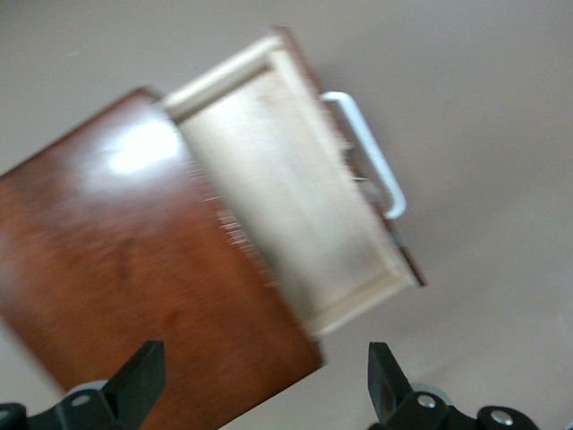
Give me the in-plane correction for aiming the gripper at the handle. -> Just 7.5 cm right and 17.6 cm up.
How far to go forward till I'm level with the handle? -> Estimated 25.7 cm.
